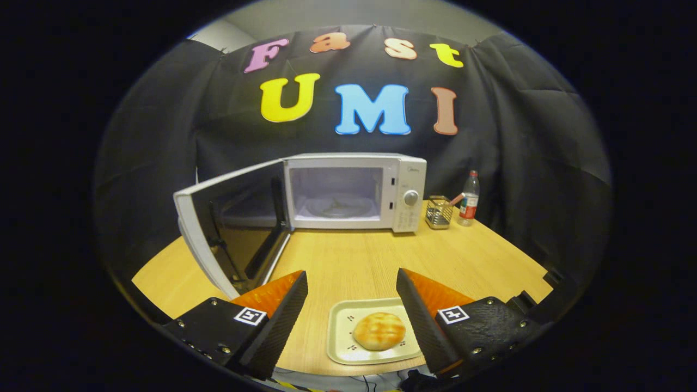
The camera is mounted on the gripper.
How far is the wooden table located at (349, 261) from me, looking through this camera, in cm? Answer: 38.3 centimeters.
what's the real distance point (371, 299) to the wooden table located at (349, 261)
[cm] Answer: 12.5 centimeters.
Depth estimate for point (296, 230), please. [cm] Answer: 50.8 centimeters.
